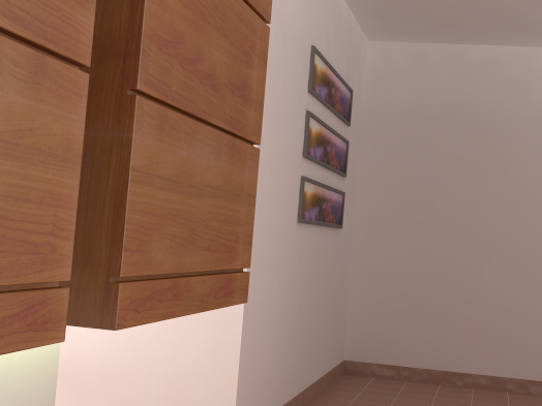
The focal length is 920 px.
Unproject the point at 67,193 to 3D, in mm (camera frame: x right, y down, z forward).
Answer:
(-312, -14, 1423)

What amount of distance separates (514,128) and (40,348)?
16.6ft

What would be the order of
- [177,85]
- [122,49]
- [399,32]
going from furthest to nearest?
1. [399,32]
2. [177,85]
3. [122,49]

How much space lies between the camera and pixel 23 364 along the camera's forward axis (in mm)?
2092

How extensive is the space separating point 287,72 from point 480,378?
322 centimetres

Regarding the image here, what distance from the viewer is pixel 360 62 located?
21.5 ft

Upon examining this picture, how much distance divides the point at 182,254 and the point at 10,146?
76cm

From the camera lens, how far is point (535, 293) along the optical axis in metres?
6.51

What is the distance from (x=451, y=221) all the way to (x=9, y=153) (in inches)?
224

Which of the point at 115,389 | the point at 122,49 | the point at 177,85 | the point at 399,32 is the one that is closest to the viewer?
the point at 122,49

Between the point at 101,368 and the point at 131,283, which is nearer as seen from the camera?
the point at 131,283

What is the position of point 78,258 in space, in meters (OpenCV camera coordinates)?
(-0.35, 0.10, 1.67)

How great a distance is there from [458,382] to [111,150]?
5377mm

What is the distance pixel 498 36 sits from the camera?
6.38 meters

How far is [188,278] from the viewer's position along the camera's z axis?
202 centimetres

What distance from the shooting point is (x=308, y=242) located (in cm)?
519

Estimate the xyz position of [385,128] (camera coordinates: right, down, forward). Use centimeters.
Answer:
(86, -56, 682)

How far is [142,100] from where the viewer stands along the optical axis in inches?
66.4

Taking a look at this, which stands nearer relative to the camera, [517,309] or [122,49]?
[122,49]

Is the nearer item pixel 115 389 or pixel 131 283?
pixel 131 283

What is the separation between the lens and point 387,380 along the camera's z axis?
6609 millimetres

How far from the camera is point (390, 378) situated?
671 centimetres

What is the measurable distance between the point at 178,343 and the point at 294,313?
1096 mm
